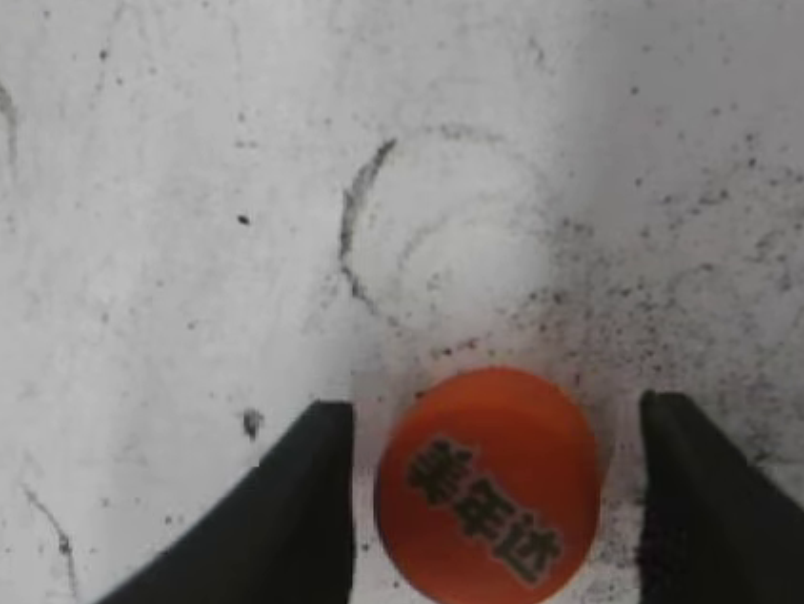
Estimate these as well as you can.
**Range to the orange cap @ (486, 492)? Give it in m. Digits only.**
0.115

